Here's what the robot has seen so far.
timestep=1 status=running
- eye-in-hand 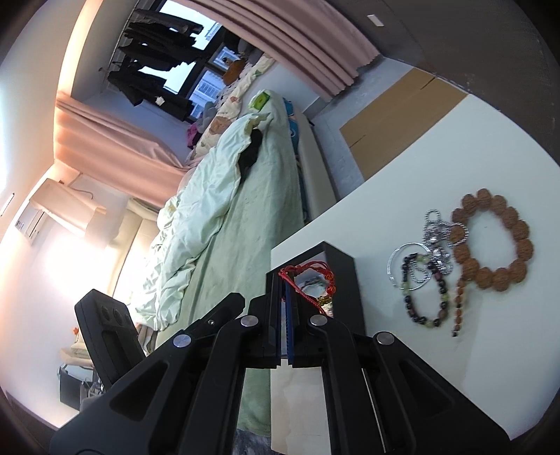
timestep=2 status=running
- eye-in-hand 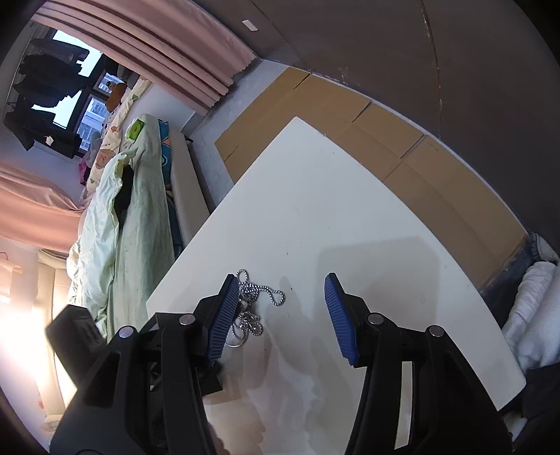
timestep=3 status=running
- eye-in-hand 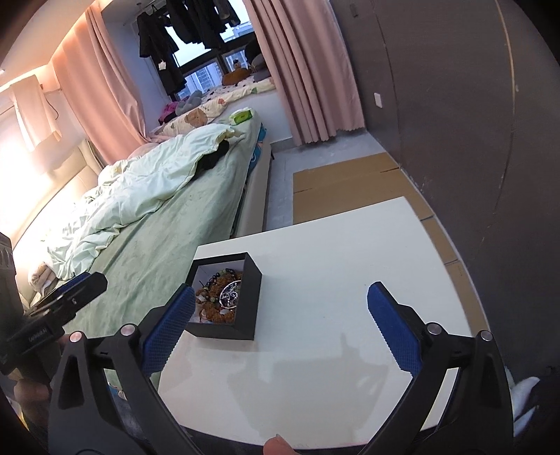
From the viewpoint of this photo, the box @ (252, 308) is 0.29m away.
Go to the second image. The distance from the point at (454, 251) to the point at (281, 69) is 1.33m.
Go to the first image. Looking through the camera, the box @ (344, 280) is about 0.22m away.
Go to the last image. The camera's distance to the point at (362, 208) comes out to 0.38m.
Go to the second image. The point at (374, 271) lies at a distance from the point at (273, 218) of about 0.12m.
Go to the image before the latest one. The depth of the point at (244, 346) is 0.21m.
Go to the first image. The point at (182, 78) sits 2.04m from the camera.
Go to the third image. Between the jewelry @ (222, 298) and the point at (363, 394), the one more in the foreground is the point at (363, 394).
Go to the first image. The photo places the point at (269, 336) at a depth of 0.08m.
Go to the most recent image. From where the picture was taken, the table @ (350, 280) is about 0.29m away.
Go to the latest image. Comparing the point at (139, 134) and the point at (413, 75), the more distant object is the point at (139, 134).
